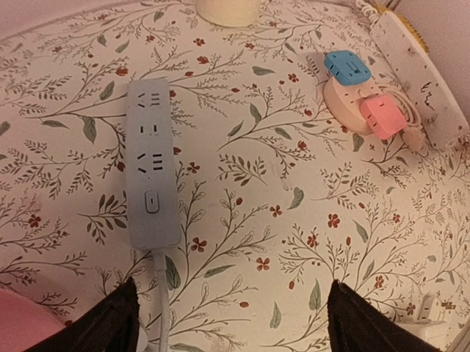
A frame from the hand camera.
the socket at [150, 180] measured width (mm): 42
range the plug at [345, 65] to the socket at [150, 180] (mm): 286
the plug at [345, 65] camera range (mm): 298
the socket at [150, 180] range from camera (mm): 204
